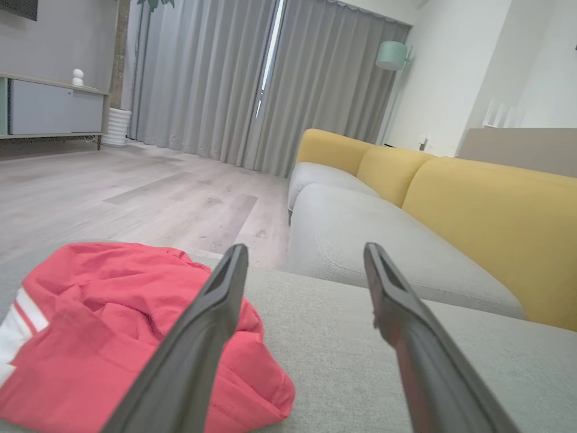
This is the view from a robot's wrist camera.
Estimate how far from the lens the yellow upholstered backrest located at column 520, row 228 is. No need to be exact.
82 cm
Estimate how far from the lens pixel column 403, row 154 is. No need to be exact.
189 cm
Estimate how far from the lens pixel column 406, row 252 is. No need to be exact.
76 cm
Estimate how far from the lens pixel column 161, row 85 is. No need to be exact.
349 cm
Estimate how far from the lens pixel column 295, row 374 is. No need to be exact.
26 cm
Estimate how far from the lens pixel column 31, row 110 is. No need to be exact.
183 cm
